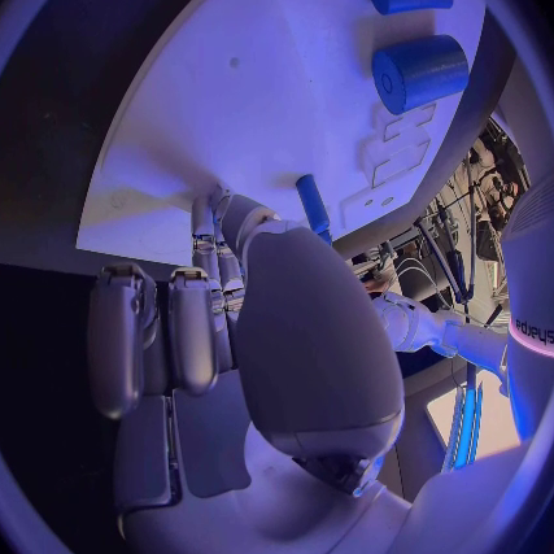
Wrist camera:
point (170, 214) range from camera: 5 inches
extra camera distance point (385, 201) compared to point (155, 222): 5 inches
point (339, 214) depth value: 10 inches
camera-to-point (127, 179) distance: 3 inches
point (336, 78) z-depth: 3 inches
estimated 3D distance, point (170, 214) to point (339, 214): 9 inches
distance camera to point (283, 75): 3 inches
